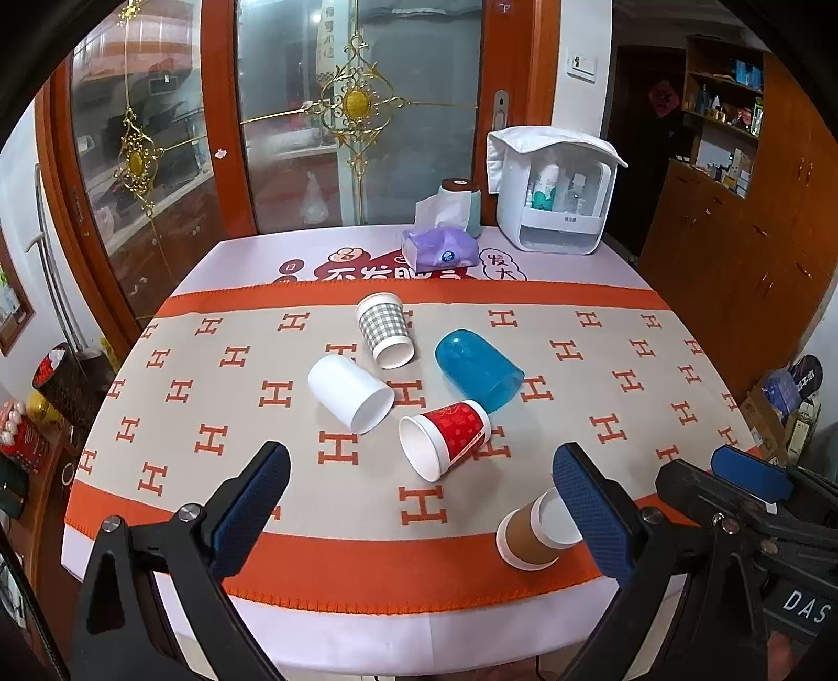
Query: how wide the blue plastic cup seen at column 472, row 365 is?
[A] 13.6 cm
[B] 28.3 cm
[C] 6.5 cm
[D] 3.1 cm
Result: [C]
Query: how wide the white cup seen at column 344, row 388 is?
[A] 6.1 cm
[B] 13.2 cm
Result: [A]
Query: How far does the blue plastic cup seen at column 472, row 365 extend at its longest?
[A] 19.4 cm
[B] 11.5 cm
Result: [B]
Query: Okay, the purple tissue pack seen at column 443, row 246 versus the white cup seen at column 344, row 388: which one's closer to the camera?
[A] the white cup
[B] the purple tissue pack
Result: [A]
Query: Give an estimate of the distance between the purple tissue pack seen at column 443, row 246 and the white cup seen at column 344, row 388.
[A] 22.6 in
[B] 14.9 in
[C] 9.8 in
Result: [B]
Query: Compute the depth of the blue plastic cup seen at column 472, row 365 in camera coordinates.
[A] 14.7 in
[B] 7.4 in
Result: [A]
